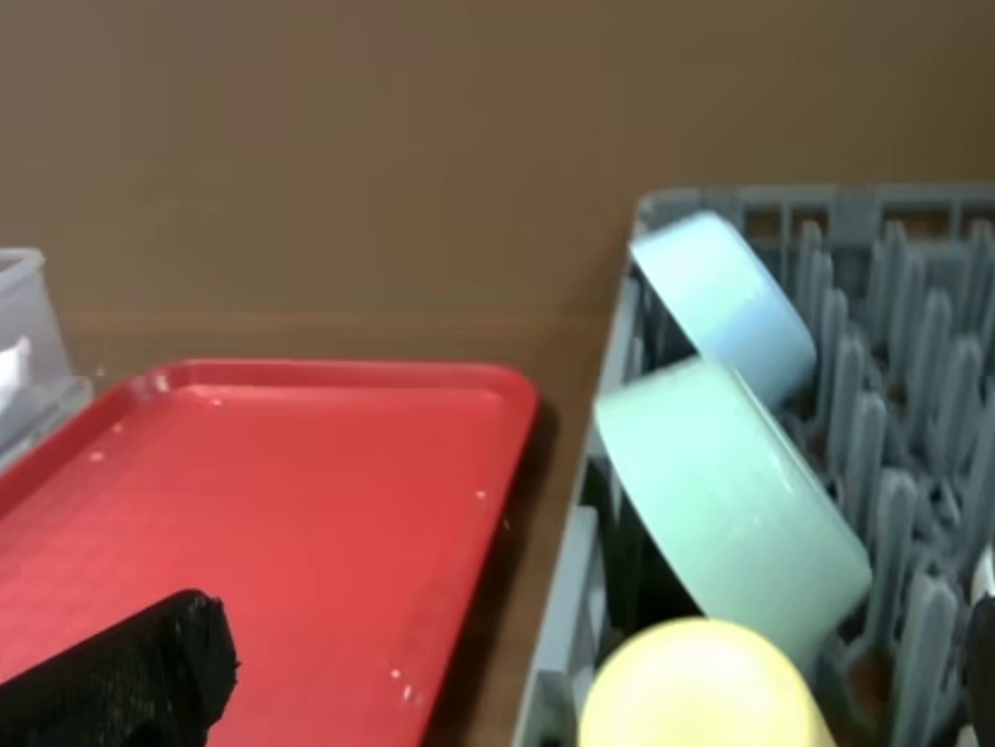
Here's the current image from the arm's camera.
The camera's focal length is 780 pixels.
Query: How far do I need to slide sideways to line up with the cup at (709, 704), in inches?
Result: Estimate: 1.1 inches right.
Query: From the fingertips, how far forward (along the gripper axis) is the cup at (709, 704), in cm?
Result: Something like 6.1 centimeters.
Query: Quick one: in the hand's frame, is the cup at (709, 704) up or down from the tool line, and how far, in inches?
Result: Shift 3.3 inches down.
